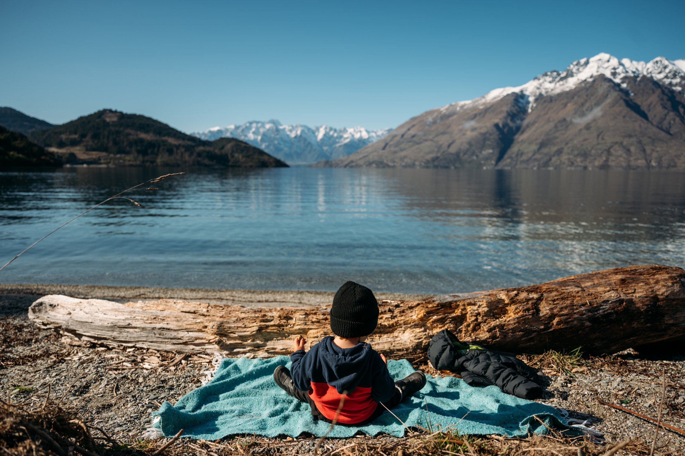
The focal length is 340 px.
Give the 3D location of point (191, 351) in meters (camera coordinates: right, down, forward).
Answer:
(-2.90, 2.38, 6.50)

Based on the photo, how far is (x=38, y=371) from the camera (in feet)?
19.8

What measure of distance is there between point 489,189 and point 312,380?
75.6 m

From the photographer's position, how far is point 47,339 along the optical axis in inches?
297

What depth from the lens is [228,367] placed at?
5.79 meters

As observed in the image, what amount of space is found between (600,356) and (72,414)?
319 inches

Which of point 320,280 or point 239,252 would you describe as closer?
point 320,280

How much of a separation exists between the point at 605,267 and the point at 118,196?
64.2 ft

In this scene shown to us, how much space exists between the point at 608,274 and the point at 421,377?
187 inches

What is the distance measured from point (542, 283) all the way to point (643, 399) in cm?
223

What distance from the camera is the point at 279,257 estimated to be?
18.2 metres

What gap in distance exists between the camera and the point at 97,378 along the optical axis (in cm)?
573

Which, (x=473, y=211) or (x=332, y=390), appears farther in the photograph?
(x=473, y=211)

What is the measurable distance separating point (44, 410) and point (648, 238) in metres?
31.0

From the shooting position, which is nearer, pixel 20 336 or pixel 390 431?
pixel 390 431

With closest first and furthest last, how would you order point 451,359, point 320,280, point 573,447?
point 573,447 < point 451,359 < point 320,280

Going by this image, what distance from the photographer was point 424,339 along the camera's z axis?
20.4 feet

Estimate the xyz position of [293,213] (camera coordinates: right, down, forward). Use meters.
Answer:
(-5.17, -1.50, 35.59)

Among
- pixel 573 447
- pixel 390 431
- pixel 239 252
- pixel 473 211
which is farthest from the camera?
pixel 473 211

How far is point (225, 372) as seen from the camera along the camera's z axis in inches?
224

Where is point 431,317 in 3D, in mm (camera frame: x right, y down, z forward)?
(1681, 1678, 6375)

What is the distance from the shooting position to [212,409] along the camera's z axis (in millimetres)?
4730

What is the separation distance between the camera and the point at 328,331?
249 inches
